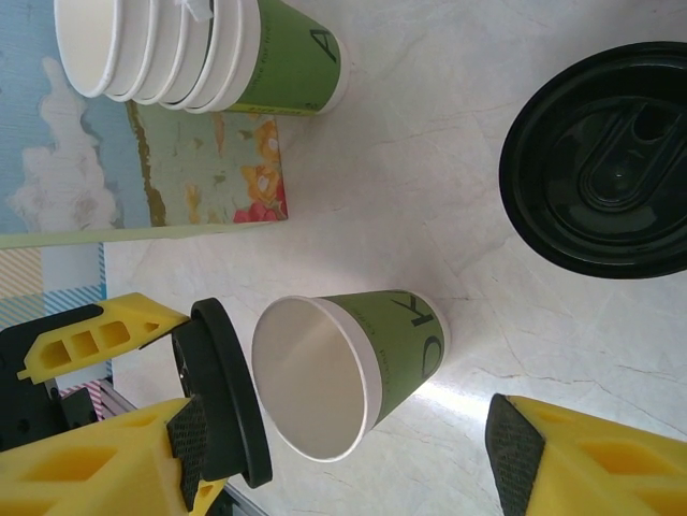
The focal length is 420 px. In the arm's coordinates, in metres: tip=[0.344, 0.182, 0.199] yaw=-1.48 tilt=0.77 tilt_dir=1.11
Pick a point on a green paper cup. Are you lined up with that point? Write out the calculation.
Green paper cup: at (403, 345)
Where the gripper would land if it went straight down: (559, 297)
Gap right in the image ≈ -0.060 m
Gap up in the image ≈ -0.023 m
Image right, in the arm's axes = (cos(yaw), sin(yaw)) = (cos(-1.48), sin(-1.48)) = (0.091, -0.996)
Image up, in the arm's axes = (-sin(yaw), cos(yaw)) = (0.996, 0.091)
Move = gap right × image right + gap up × image up = -0.060 × (0.091, -0.996) + (-0.023) × (0.996, 0.091) = (-0.028, 0.058) m
Target = tip + move = (0.344, 0.182) + (-0.028, 0.058) = (0.316, 0.240) m
Distance to move = √((-0.028)² + 0.058²) = 0.064 m
Lined up (within 0.02 m)? 0.064 ≥ 0.02, so no
